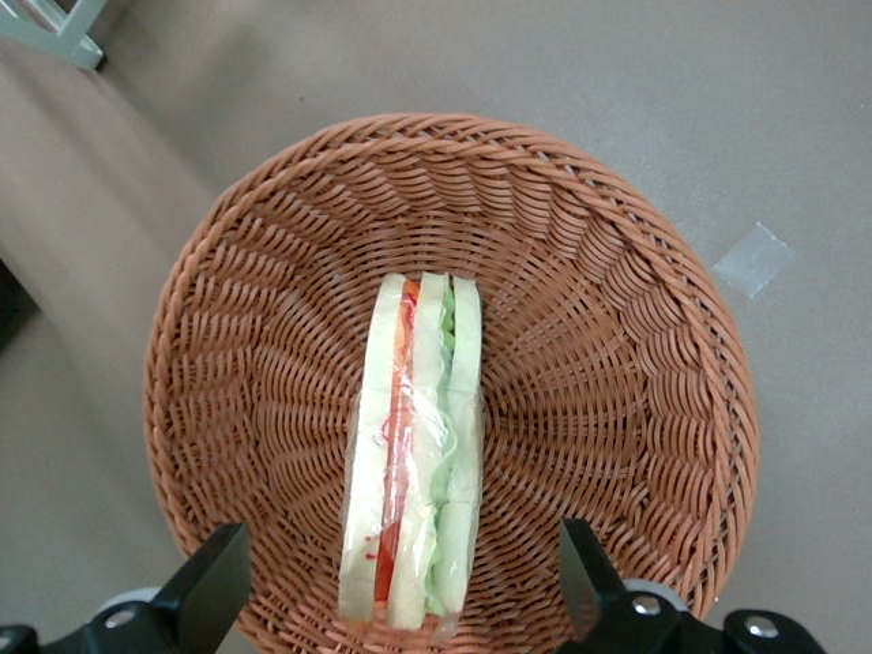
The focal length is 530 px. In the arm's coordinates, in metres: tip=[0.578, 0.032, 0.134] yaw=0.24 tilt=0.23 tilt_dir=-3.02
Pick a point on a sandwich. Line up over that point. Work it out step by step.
Sandwich: at (412, 457)
Going straight down, the gripper lands at: (430, 459)
Offset right in the picture ≈ -0.007 m
Offset up in the picture ≈ 0.000 m
Picture right, in the arm's axes = (cos(yaw), sin(yaw)) = (cos(0.24), sin(0.24)) = (0.971, 0.238)
Picture up, in the arm's axes = (-sin(yaw), cos(yaw)) = (-0.238, 0.971)
Move = offset right * picture right + offset up * picture up = -0.007 * (0.971, 0.238) + 0.000 * (-0.238, 0.971) = (-0.007, -0.002) m
Target = tip + move = (0.578, 0.032) + (-0.007, -0.002) = (0.571, 0.030) m
Distance to move = sqrt((-0.007)^2 + (-0.002)^2) = 0.007 m
Lined up already (within 0.02 m)? 0.007 < 0.02, so yes
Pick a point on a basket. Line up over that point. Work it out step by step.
Basket: at (656, 341)
Going straight down, the gripper lands at: (430, 459)
Offset right in the picture ≈ 0.090 m
Offset up in the picture ≈ 0.037 m
Picture right, in the arm's axes = (cos(yaw), sin(yaw)) = (cos(0.24), sin(0.24)) = (0.971, 0.238)
Picture up, in the arm's axes = (-sin(yaw), cos(yaw)) = (-0.238, 0.971)
Move = offset right * picture right + offset up * picture up = 0.090 * (0.971, 0.238) + 0.037 * (-0.238, 0.971) = (0.079, 0.057) m
Target = tip + move = (0.578, 0.032) + (0.079, 0.057) = (0.657, 0.089) m
Distance to move = sqrt(0.079^2 + 0.057^2) = 0.097 m
Lined up already (within 0.02 m)? 0.097 >= 0.02, so no
